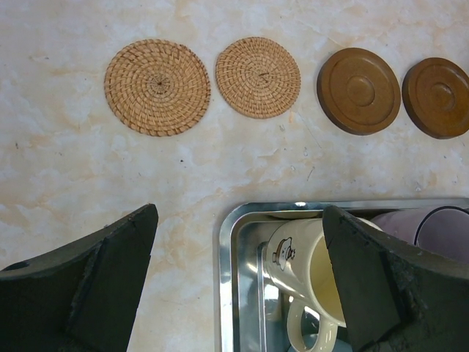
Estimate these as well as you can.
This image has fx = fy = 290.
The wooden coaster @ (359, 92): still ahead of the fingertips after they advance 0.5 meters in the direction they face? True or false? False.
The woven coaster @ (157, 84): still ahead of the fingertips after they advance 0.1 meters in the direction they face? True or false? True.
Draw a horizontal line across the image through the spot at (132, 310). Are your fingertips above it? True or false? True.
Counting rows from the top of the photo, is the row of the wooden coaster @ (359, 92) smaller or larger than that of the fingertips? The row number is smaller for the wooden coaster @ (359, 92).
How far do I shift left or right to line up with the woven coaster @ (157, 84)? 3.4 inches left, more or less.
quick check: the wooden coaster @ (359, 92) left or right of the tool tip I'd say right.
